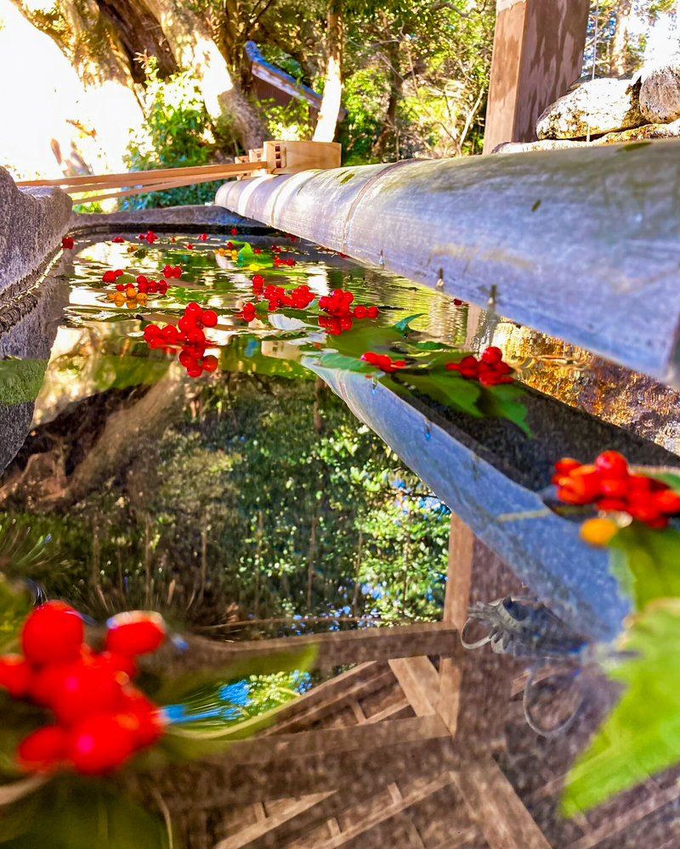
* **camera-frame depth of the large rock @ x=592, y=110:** 357 centimeters
